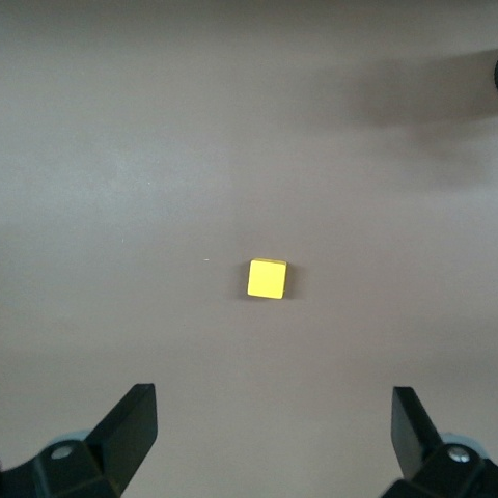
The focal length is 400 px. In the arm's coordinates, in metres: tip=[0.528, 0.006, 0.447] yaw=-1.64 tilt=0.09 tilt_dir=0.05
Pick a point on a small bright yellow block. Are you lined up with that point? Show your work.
Small bright yellow block: at (266, 272)
Where the gripper would land: (298, 282)
Error right in the picture ≈ -0.044 m
Error up in the picture ≈ 0.021 m
Picture right, in the arm's axes = (cos(yaw), sin(yaw)) = (cos(-1.64), sin(-1.64)) = (-0.069, -0.998)
Picture up, in the arm's axes = (-sin(yaw), cos(yaw)) = (0.998, -0.069)
Move = error right × picture right + error up × picture up = -0.044 × (-0.069, -0.998) + 0.021 × (0.998, -0.069) = (0.024, 0.042) m
New position = tip + move = (0.528, 0.006) + (0.024, 0.042) = (0.552, 0.048) m
Length of the move = √(0.024² + 0.042²) = 0.048 m
Lined up (within 0.02 m)? 0.048 ≥ 0.02, so no
